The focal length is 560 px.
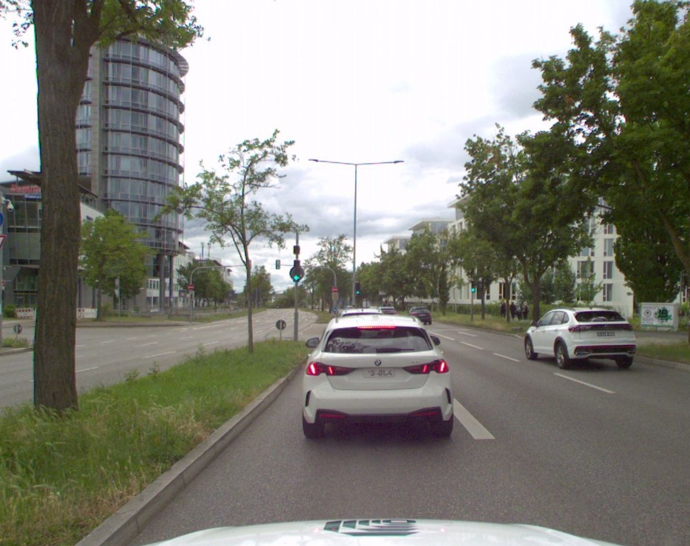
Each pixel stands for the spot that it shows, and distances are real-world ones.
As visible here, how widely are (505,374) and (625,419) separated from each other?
5.27 meters

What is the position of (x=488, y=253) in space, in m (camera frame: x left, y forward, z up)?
(-9.81, 37.94, 1.24)

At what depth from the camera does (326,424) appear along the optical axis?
20.1ft

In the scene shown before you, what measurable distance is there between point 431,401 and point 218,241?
476 inches

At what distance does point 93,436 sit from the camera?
5.43 meters

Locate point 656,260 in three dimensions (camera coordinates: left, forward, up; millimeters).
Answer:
(-16711, 29687, 620)

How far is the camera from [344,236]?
263 feet

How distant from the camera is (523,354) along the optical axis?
17634 mm

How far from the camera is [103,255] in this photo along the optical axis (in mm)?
52002

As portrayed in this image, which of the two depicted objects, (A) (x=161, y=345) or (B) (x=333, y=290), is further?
(B) (x=333, y=290)

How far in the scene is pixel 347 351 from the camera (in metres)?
6.36

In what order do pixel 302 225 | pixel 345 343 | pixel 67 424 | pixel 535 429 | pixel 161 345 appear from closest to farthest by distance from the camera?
pixel 67 424, pixel 345 343, pixel 535 429, pixel 302 225, pixel 161 345

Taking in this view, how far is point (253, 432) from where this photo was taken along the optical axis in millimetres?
7103

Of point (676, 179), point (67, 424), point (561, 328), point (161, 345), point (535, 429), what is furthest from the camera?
point (161, 345)

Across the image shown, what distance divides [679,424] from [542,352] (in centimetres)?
823

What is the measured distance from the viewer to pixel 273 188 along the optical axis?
16614 millimetres

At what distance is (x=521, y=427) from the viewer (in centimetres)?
696

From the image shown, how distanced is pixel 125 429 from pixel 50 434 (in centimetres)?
85

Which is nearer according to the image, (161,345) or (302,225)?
(302,225)

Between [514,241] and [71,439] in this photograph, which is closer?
[71,439]

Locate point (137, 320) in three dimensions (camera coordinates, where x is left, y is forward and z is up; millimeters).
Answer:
(20593, 56680, -4694)

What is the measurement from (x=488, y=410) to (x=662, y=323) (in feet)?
81.7

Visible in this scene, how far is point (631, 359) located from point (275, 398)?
8434mm
